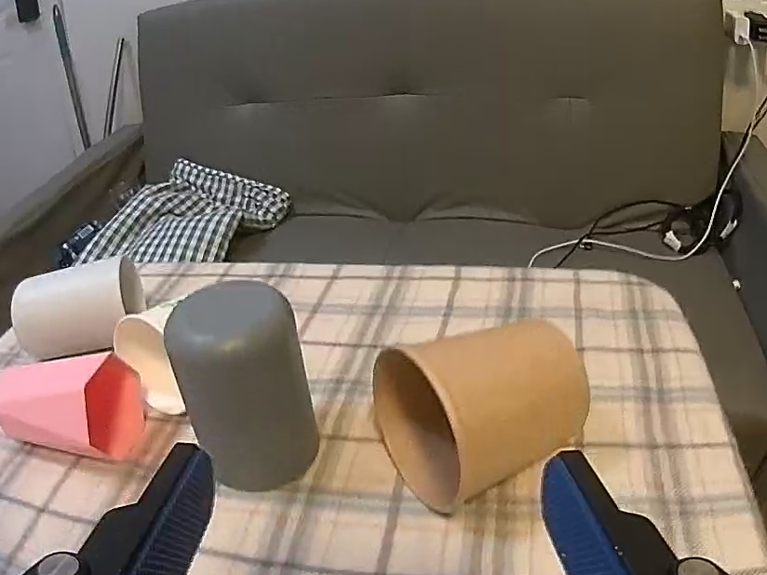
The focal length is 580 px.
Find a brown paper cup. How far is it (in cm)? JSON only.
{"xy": [470, 411], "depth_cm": 24.7}
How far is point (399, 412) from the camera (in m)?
0.32
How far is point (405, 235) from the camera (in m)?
0.99
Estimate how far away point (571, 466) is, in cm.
9.9
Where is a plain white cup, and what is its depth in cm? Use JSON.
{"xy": [139, 344], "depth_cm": 35.0}
